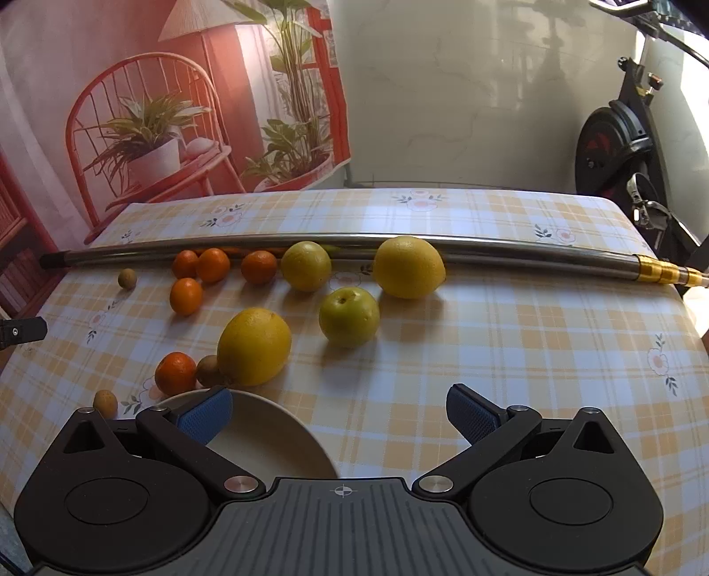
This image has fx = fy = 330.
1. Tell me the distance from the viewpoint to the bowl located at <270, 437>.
roughly 21.4 cm
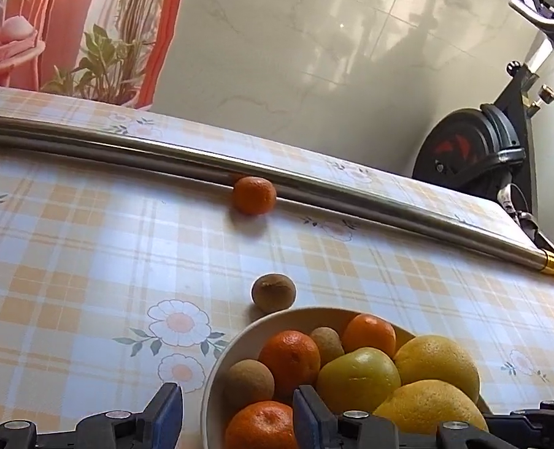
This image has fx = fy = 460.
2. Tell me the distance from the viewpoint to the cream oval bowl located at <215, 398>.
roughly 20.3 cm
